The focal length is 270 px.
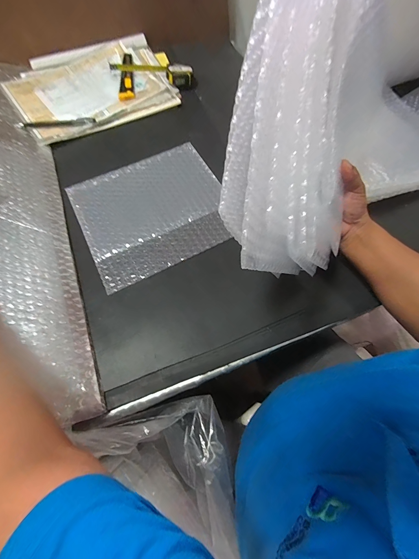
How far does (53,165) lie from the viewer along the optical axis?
20.59 inches

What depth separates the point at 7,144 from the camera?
50.5 centimetres

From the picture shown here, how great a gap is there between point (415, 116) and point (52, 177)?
707 mm

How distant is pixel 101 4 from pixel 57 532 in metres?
0.934

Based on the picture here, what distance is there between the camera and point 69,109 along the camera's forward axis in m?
0.582

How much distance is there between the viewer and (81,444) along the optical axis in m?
0.333

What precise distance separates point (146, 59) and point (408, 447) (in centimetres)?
86.0

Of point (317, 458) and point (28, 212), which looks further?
point (28, 212)

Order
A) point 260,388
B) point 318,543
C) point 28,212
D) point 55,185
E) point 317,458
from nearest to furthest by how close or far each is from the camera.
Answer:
1. point 318,543
2. point 317,458
3. point 28,212
4. point 55,185
5. point 260,388

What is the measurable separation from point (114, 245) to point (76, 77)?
0.475 metres

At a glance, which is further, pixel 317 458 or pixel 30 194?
pixel 30 194

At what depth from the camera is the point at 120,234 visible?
450mm

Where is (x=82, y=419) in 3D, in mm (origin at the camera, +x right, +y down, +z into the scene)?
(-151, 167, 326)

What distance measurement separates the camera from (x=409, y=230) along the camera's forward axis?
50.1 centimetres

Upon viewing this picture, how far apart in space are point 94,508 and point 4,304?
30.2cm

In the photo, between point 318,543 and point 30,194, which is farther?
point 30,194

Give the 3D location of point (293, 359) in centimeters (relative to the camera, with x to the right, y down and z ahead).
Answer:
(17.7, 17.0, 57.6)

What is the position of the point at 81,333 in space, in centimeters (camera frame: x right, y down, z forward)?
(-17.6, 7.4, 37.5)

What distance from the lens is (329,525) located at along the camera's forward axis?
0.528 ft

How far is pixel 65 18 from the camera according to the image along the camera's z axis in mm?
637

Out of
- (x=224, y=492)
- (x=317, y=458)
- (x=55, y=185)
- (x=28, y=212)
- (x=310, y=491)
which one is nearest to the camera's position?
(x=310, y=491)

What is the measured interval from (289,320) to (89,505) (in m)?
0.303

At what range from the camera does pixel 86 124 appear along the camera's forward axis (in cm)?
56.3
